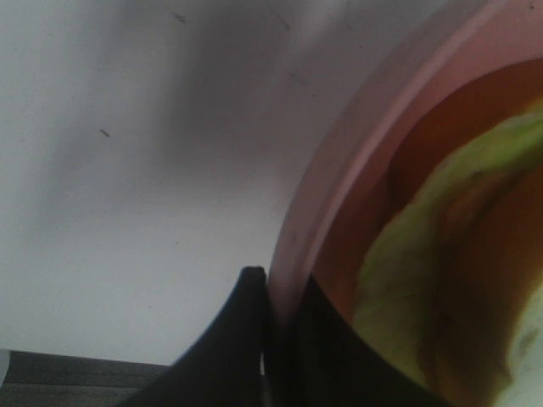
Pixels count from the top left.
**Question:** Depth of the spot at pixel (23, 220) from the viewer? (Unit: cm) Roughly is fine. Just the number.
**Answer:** 17

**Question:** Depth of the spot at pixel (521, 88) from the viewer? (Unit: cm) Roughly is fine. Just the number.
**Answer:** 10

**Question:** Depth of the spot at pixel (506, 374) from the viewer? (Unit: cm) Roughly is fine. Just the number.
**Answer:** 10

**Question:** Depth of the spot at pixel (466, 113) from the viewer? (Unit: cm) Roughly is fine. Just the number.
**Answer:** 10

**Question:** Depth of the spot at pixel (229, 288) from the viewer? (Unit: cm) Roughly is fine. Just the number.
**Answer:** 23

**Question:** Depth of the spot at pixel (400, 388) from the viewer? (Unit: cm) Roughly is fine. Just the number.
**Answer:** 6

